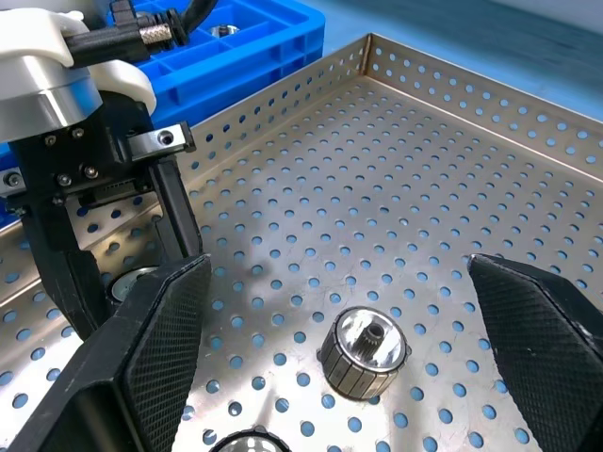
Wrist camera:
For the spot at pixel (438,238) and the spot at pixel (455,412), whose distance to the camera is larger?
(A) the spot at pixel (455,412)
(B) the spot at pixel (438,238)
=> (B)
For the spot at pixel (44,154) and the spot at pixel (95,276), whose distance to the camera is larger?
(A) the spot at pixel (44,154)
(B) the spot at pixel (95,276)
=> (B)
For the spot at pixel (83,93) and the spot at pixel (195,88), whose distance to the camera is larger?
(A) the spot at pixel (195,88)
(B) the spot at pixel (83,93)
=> (A)
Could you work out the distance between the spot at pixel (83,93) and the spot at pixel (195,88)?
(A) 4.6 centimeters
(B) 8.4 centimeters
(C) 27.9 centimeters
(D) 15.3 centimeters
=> (D)
